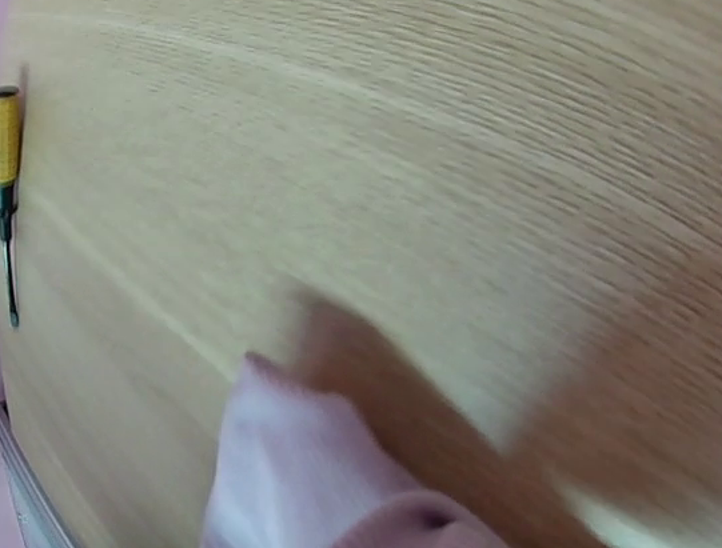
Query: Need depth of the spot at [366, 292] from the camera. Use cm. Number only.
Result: 12.5
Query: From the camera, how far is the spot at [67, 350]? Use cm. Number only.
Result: 26.2
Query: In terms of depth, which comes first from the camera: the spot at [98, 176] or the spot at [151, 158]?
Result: spot at [151, 158]
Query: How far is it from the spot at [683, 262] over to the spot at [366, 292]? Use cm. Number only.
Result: 6.8
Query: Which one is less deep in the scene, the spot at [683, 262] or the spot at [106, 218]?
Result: spot at [683, 262]
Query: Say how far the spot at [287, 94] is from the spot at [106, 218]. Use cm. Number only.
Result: 11.2
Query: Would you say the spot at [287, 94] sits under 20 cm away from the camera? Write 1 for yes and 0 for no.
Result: 1
